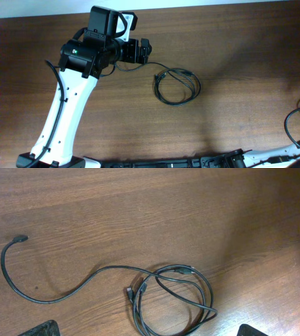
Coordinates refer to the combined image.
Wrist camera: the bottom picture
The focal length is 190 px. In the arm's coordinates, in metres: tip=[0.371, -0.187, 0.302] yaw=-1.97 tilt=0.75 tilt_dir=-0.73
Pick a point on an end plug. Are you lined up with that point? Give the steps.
End plug: at (21, 239)
Going straight down, the gripper lands at: (107, 318)
Gap right in the image ≈ -0.177 m
Gap up in the image ≈ 0.151 m
Image right, in the arm's axes = (cos(yaw), sin(yaw)) = (cos(-1.97), sin(-1.97)) = (-0.389, -0.921)
Image up, in the arm's axes = (-sin(yaw), cos(yaw)) = (0.921, -0.389)
Move = gap right × image right + gap up × image up = -0.177 × (-0.389, -0.921) + 0.151 × (0.921, -0.389) = (0.208, 0.104) m
Target = tip + move = (0.371, -0.187) + (0.208, 0.104) = (0.579, -0.083) m
Length of the move = √(0.208² + 0.104²) = 0.233 m
Lined up (within 0.02 m)? 0.233 ≥ 0.02, so no
